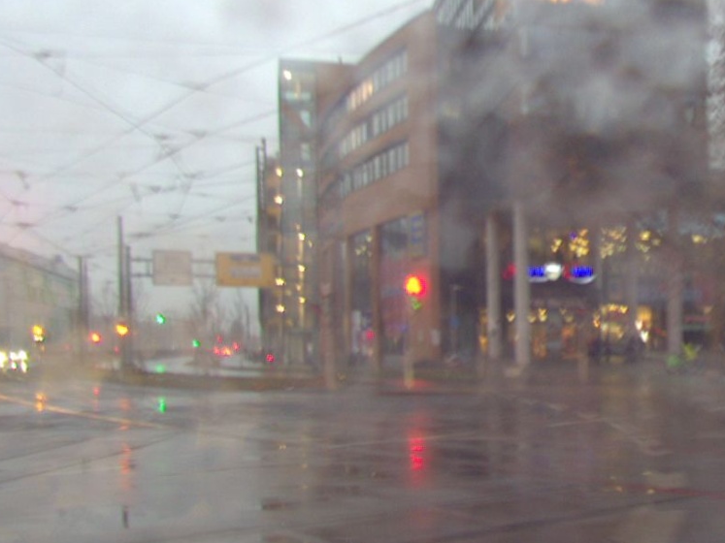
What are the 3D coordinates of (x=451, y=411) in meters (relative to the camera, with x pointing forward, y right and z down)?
(20.61, 1.90, 2.91)

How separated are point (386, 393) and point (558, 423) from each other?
12072 mm

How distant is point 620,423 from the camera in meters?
16.2

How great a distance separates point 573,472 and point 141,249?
55176 millimetres

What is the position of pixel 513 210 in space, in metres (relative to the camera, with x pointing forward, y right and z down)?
(56.14, 8.81, -3.46)

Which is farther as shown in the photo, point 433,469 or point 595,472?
point 433,469

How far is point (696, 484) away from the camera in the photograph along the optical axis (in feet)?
29.9

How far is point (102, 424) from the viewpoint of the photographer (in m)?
20.6

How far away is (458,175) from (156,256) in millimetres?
20311

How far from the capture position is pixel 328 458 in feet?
42.4

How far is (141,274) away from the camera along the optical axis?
208ft

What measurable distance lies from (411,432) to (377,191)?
5862cm

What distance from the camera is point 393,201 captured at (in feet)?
232

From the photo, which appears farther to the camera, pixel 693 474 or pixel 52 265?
pixel 52 265

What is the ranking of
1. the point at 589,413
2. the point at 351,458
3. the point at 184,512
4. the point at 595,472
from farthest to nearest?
the point at 184,512
the point at 589,413
the point at 351,458
the point at 595,472

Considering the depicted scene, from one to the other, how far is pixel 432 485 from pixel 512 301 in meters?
56.8

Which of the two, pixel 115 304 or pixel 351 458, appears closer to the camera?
pixel 351 458

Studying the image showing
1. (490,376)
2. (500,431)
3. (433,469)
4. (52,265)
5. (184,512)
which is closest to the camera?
(433,469)

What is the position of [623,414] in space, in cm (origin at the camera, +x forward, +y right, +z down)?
(1811, 501, 267)

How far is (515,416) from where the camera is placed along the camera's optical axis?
1883 centimetres

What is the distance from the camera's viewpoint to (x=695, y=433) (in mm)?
13912

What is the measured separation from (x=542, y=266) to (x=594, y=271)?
12.9 ft

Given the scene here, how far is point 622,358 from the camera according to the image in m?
58.9
